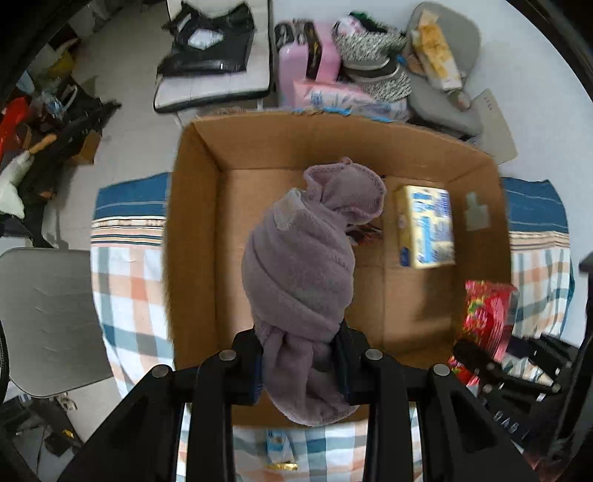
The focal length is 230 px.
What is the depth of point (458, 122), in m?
0.69
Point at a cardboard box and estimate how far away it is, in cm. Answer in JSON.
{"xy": [235, 164], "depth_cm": 23.4}
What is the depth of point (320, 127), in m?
0.18
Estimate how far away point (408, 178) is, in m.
0.27
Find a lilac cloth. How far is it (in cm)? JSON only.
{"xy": [297, 268], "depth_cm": 8.5}
